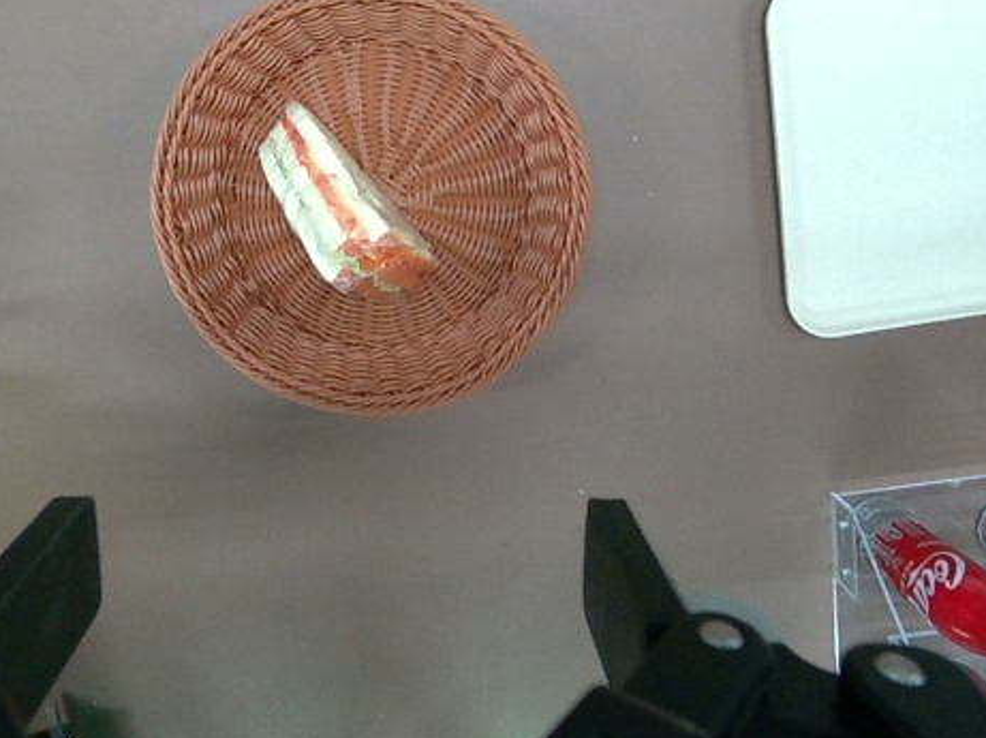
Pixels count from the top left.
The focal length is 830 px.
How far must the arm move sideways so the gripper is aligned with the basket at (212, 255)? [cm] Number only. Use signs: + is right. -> -12.3
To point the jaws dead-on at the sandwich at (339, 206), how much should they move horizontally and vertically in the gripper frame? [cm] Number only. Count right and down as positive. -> -2.8, -2.0
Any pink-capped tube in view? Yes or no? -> no
